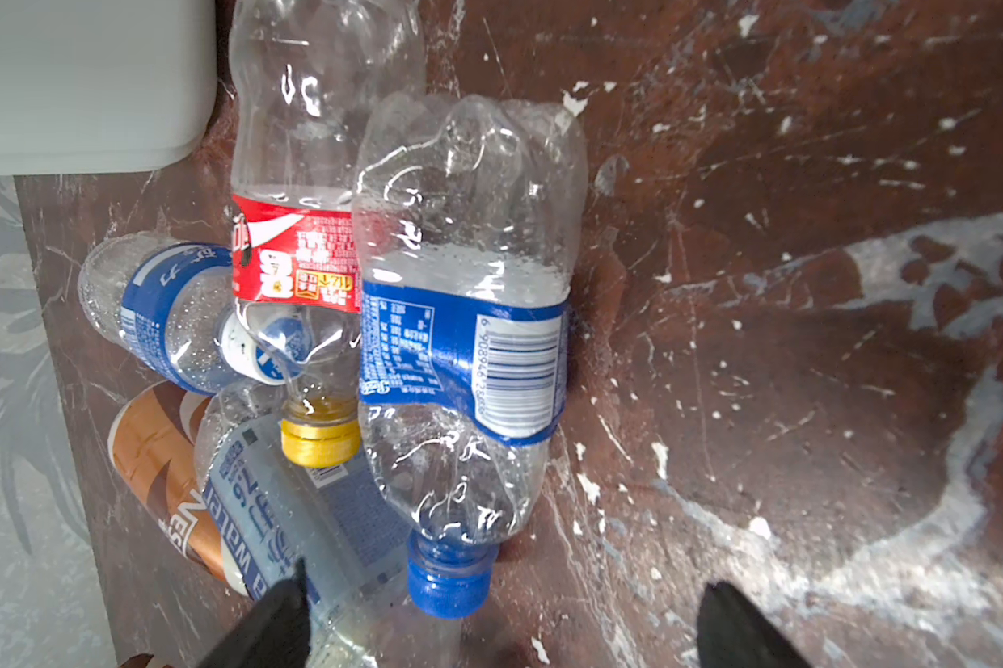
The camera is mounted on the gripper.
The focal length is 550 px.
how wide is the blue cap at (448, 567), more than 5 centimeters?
No.
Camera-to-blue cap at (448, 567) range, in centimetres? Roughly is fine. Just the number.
18
